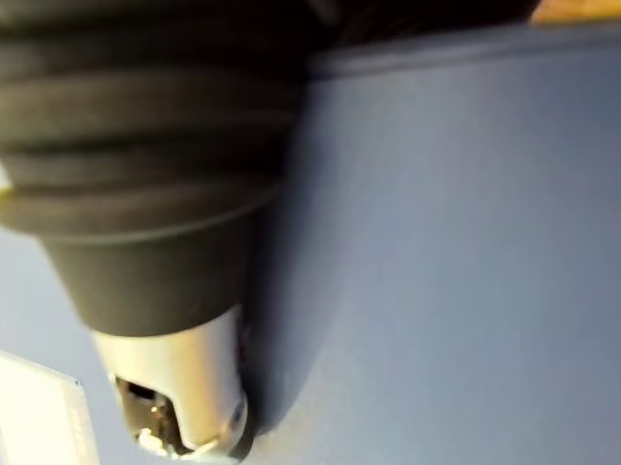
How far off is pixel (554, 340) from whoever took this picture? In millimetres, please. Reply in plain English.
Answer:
In this image, the depth of pixel (554, 340) is roughly 61mm.
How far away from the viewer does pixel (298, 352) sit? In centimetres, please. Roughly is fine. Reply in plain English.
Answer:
Looking through the camera, pixel (298, 352) is about 8cm away.
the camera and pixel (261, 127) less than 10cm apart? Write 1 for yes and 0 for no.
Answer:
1
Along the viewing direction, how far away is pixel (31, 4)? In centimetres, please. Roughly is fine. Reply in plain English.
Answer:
The distance between the lens and pixel (31, 4) is 5cm.
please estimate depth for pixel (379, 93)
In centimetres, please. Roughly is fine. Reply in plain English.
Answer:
Looking through the camera, pixel (379, 93) is about 7cm away.
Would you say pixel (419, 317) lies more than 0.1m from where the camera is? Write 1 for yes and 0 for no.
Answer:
0
